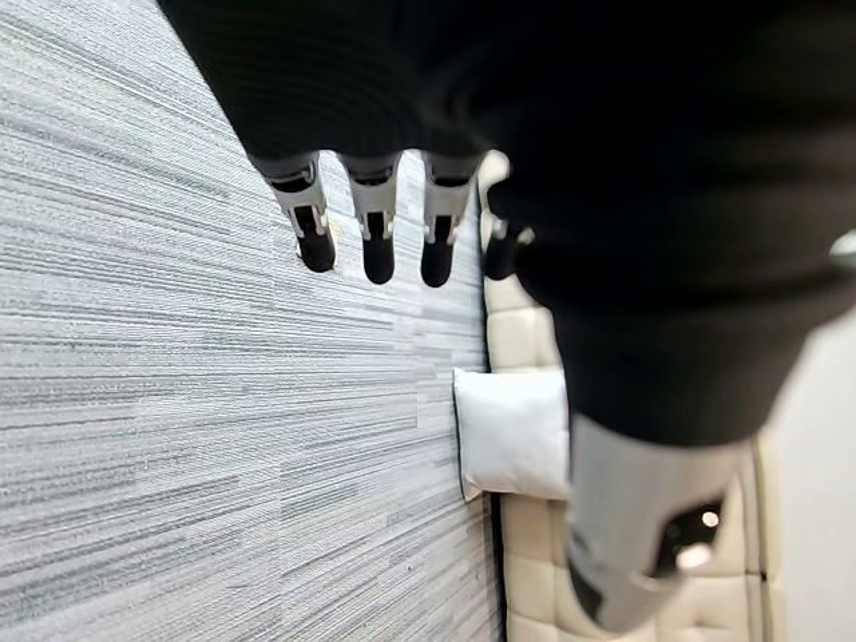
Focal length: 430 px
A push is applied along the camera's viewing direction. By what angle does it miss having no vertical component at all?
35°
